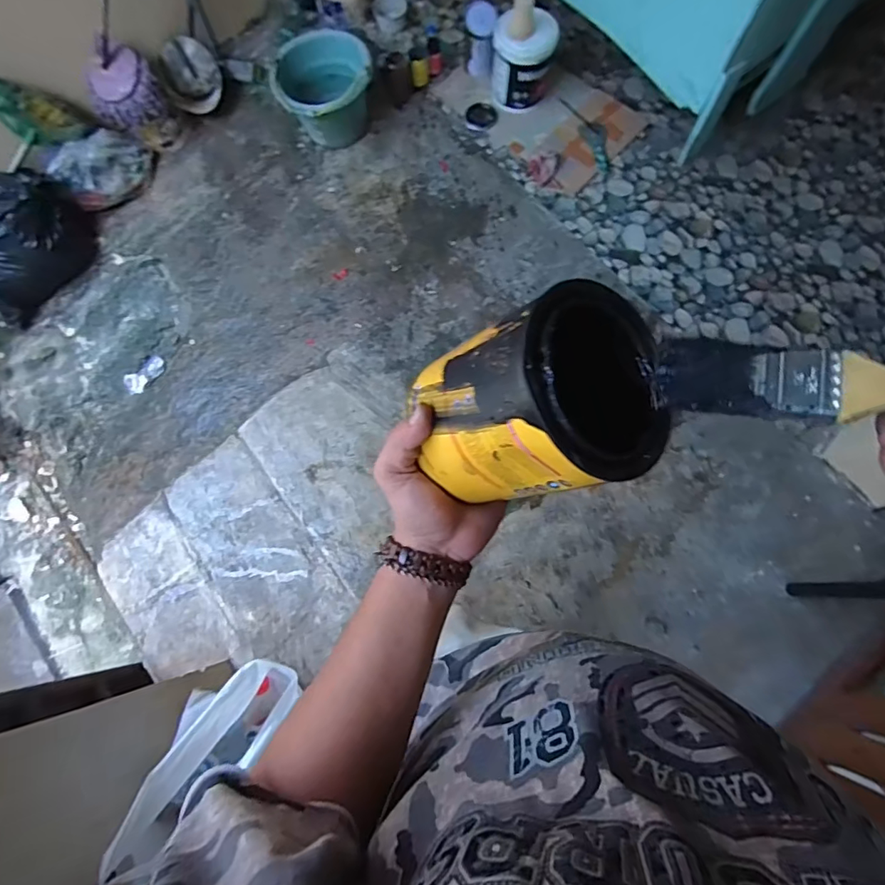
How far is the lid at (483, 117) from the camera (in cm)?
157.3
